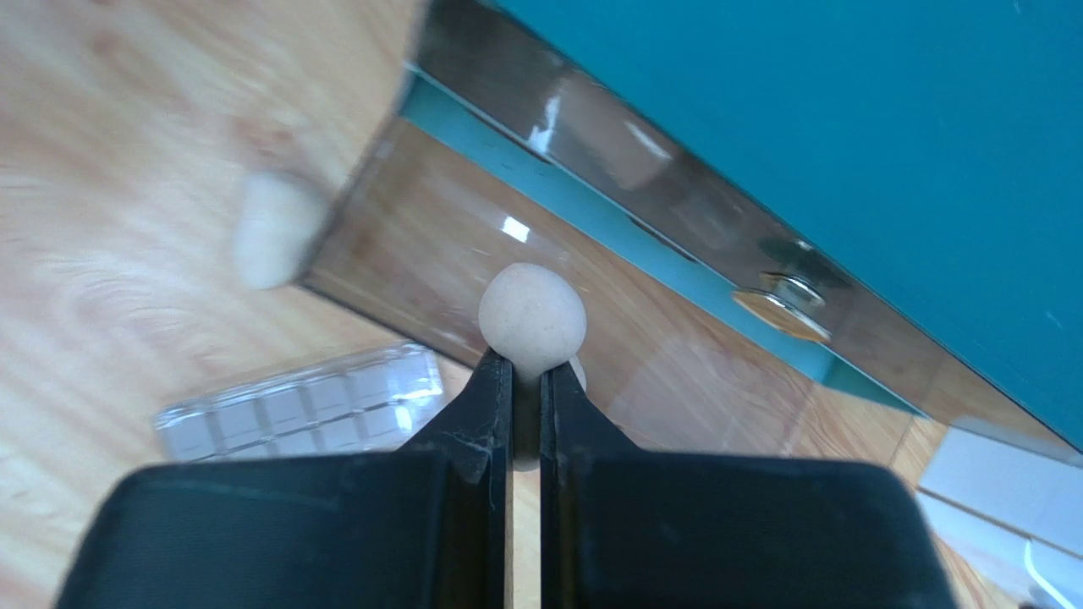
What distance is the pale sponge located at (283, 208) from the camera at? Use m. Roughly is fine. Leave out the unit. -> 0.23
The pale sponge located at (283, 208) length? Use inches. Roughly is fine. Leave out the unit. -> 2
